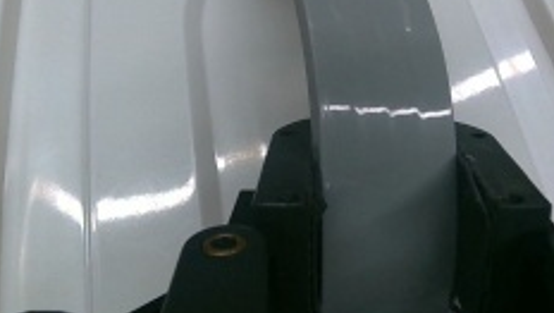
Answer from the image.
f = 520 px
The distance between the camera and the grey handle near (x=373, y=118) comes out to 3.5 in.
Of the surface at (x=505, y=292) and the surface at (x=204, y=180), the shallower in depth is the surface at (x=505, y=292).
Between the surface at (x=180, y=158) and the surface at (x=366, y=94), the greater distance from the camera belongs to the surface at (x=180, y=158).
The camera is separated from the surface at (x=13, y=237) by 6.7 in.
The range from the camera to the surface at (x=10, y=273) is 6.6 in.
